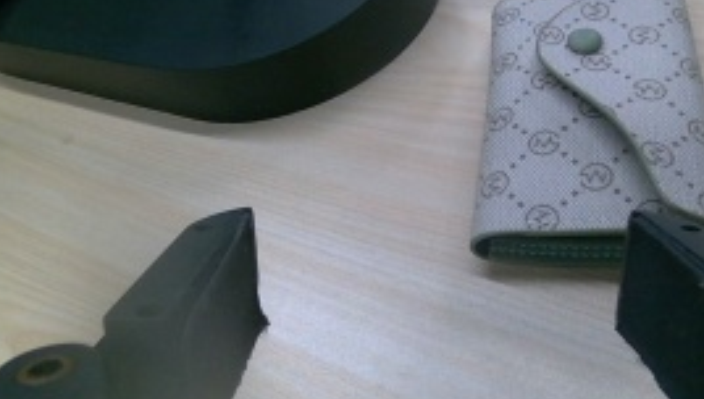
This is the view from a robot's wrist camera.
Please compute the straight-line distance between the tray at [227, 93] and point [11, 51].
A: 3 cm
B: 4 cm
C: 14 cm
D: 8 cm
C
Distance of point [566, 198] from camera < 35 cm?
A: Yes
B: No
A
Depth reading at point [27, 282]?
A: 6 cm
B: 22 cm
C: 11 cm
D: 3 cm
B
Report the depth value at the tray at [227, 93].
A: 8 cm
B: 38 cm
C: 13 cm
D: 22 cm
D
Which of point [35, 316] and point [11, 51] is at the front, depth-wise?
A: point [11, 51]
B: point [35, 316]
B
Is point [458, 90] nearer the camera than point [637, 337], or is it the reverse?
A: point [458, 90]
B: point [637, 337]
B
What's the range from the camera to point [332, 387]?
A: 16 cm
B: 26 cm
A
